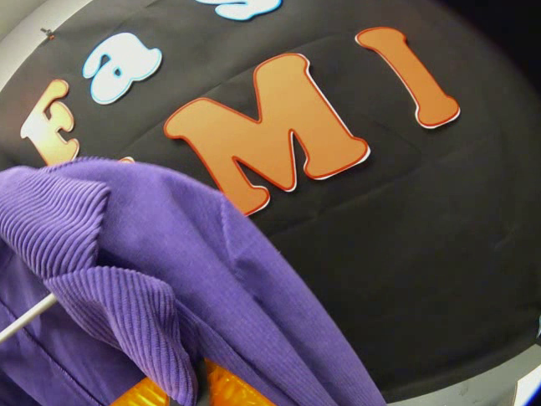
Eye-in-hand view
Question: Pick the farther one: the surface at (139, 346) or the surface at (237, 67).
Answer: Depth comparison of the surface at (139, 346) and the surface at (237, 67): the farther is the surface at (237, 67).

Question: Can you tell if the surface at (358, 87) is more than 800 mm away from the camera? Yes or no?
Answer: no

Question: What's the depth of the surface at (390, 259) in this frame, in mm?
Answer: Along the camera's viewing axis, the surface at (390, 259) is 644 mm out.

Question: Work out how far the surface at (358, 87) is from the surface at (390, 259). (Unit: mm)
Answer: The distance of the surface at (358, 87) from the surface at (390, 259) is about 466 mm.

Question: distance camera the surface at (321, 142)
(Unit: mm)
Answer: The distance between the lens and the surface at (321, 142) is 582 mm.

Question: Quick one: depth of the surface at (285, 61), in mm?
Answer: The camera sees the surface at (285, 61) at a depth of 543 mm.

Question: Need depth of the surface at (341, 139) from the camera. (Unit: mm)
Answer: The estimated depth of the surface at (341, 139) from the camera is 579 mm.

Question: What is the direct line distance between the surface at (139, 346) and the surface at (321, 142), in mm?
Answer: The surface at (321, 142) lies at a distance from the surface at (139, 346) of about 567 mm.

